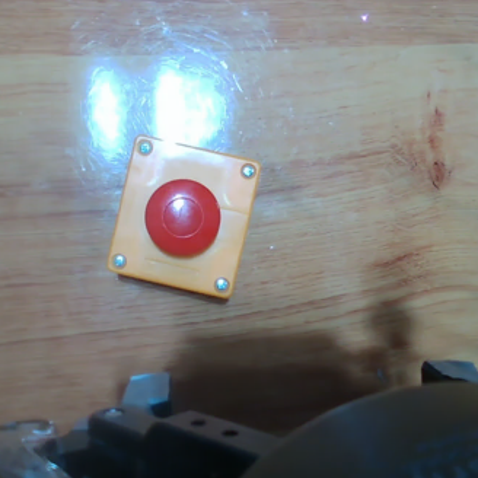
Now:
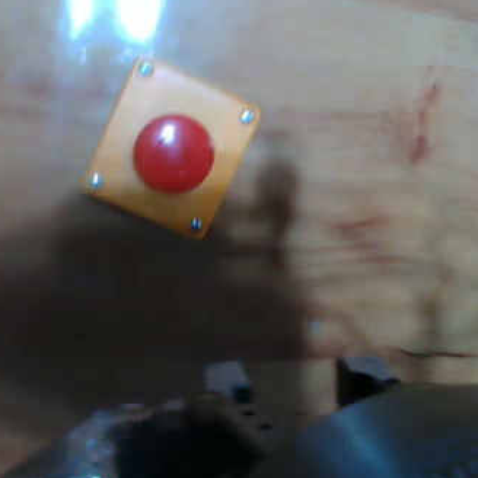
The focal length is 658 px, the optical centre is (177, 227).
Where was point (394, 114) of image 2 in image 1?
[403, 145]
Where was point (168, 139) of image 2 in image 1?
[175, 206]
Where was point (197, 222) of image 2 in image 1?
[222, 281]
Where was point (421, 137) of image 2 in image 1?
[437, 162]
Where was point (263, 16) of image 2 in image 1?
[253, 83]
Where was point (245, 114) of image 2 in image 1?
[246, 169]
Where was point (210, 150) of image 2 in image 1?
[216, 208]
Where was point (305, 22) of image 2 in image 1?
[294, 80]
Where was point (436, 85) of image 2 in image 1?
[438, 109]
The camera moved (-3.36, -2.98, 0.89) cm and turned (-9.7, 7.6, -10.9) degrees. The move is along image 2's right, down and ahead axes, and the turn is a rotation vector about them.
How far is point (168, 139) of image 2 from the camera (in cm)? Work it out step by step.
Match in image 1: (175, 206)
Lens distortion: small
Without the rotation = (175, 206) rotated by (9.7, -7.6, 10.9) degrees = (102, 84)
Disparity in x = 102 - 168 = -66 px
Pixels from centre = 102 - 177 = -75 px
Depth = (focal length * move right - pixels from centre * move ahead) / disparity = (658 * (-3.36) - (-75) * 0.89) / (-66) = (-2210.88 - (-66.75)) / (-66) = -2144.13 / (-66) = 32.5 cm
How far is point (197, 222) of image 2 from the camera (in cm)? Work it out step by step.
Match in image 1: (222, 281)
Lens distortion: small
Without the rotation = (222, 281) rotated by (9.7, -7.6, 10.9) degrees = (134, 169)
Disparity in x = 134 - 197 = -63 px
Pixels from centre = 134 - 177 = -43 px
Depth = (focal length * move right - pixels from centre * move ahead) / disparity = (658 * (-3.36) - (-43) * 0.89) / (-63) = (-2210.88 - (-38.27)) / (-63) = -2172.61 / (-63) = 34.5 cm
